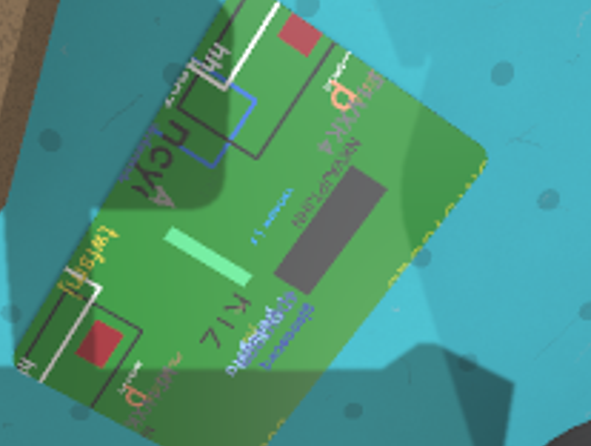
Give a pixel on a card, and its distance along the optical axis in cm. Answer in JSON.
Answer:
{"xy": [246, 238], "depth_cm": 16.8}

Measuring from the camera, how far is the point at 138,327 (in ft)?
0.567

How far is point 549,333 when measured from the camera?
0.178 metres

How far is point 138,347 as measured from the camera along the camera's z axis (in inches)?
6.86

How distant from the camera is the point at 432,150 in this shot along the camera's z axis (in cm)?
16.4
